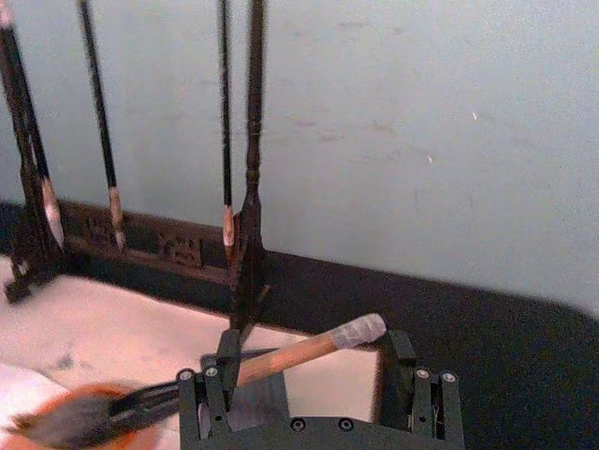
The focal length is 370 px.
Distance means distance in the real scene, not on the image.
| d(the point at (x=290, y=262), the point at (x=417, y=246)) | 0.167 m |
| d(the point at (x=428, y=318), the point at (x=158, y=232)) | 0.300 m |
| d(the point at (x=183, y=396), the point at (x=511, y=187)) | 0.409 m |
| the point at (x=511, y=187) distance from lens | 0.409 m |
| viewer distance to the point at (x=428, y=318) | 0.405 m |
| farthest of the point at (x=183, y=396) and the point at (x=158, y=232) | the point at (x=158, y=232) |
